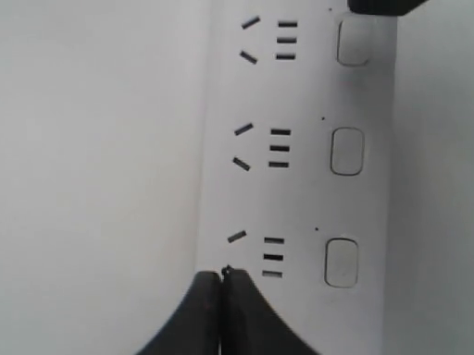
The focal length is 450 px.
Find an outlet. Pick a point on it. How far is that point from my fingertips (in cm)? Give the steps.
Where the fingertips would meet: pixel (223, 322), depth ≈ 12.0 cm
Outlet: pixel (296, 143), depth ≈ 17.8 cm
Ahead = object depth - fingertip depth = 17.8 - 12.0 = 5.8 cm
Right of the fingertips ≈ 2.9 cm
Down from the fingertips ≈ -5.4 cm
Straight-line distance = √(ahead² + right² + down²) = √(5.8² + 2.9² + (-5.4)²) = 8.4 cm
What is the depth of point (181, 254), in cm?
20.5
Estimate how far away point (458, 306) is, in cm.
18.7
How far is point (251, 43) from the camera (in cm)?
18.4
